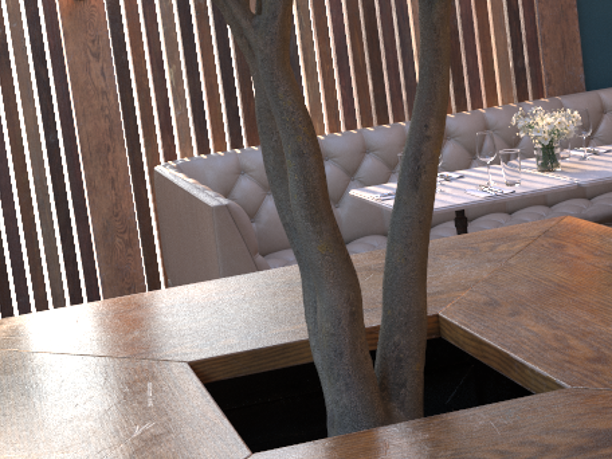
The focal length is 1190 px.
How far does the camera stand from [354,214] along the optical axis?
258 inches

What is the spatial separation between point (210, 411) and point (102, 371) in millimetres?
372

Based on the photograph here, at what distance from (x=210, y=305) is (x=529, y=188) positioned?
9.65 ft

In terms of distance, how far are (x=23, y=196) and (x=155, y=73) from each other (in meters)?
0.99

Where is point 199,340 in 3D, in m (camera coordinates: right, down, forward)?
(-0.22, 0.23, 2.44)

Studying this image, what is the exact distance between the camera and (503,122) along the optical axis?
22.4 feet

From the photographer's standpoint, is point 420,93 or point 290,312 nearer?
point 420,93

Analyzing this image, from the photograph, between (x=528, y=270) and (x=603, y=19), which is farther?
(x=603, y=19)

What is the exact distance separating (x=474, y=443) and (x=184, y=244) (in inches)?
154

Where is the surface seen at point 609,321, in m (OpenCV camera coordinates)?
(0.55, 0.16, 2.26)

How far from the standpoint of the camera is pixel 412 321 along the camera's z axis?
6.86 ft

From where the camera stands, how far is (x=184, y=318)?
8.58ft

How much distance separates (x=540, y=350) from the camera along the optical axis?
2.14 m

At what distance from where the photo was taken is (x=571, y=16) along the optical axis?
7.08m

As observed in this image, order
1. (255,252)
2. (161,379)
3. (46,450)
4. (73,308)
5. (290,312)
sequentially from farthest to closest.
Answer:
(255,252), (73,308), (290,312), (161,379), (46,450)

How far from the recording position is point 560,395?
1.92 meters

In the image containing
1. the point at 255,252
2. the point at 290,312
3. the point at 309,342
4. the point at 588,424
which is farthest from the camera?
the point at 255,252

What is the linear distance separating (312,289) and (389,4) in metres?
4.86

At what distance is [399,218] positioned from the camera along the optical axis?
2074 mm

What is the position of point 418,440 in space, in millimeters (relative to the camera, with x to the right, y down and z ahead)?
(160, 307, 1797)

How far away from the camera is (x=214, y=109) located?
6.56 metres

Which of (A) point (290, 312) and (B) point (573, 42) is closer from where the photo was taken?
(A) point (290, 312)

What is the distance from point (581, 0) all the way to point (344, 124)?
1626mm
